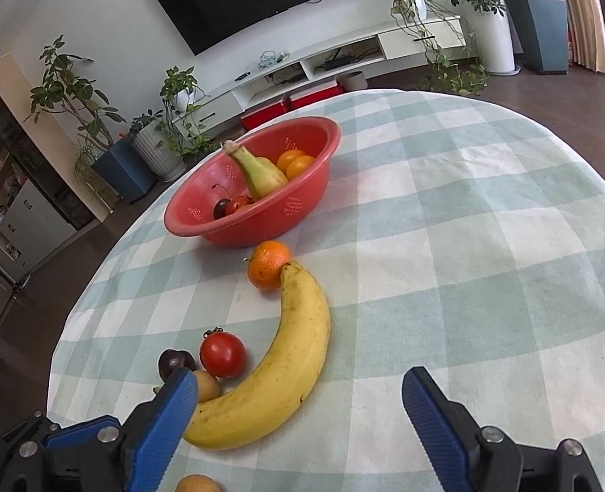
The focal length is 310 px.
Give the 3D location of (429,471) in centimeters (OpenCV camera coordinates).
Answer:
(6.0, 10.0, 10.7)

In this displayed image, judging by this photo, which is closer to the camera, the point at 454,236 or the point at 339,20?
the point at 454,236

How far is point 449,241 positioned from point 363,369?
0.106m

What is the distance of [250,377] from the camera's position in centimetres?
16.0

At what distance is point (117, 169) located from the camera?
2208 millimetres

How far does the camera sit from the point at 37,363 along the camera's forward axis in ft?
4.958

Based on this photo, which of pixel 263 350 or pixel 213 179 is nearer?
pixel 263 350

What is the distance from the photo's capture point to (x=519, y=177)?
214 mm

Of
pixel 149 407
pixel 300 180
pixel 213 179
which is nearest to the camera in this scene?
pixel 149 407

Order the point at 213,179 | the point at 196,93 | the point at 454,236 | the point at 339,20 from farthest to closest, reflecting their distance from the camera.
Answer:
1. the point at 196,93
2. the point at 339,20
3. the point at 213,179
4. the point at 454,236

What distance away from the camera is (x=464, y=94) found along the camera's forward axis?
1.403m

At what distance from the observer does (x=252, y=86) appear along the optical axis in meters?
2.076

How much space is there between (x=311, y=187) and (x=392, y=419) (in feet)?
0.619

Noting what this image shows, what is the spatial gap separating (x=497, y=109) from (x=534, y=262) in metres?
0.253

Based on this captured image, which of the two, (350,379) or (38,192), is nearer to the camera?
(350,379)

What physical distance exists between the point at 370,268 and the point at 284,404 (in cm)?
11.0

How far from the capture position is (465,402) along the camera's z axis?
4.87 inches

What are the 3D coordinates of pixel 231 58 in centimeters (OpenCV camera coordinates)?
(-50.5, -139.0, 195.5)

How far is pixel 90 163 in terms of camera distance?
2344 mm

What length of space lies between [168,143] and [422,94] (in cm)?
216.4

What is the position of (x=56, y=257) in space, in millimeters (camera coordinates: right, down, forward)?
(-3092, 24, 3047)

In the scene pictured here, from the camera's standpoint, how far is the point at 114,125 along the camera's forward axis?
7.294 feet

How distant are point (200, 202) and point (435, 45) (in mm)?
1822
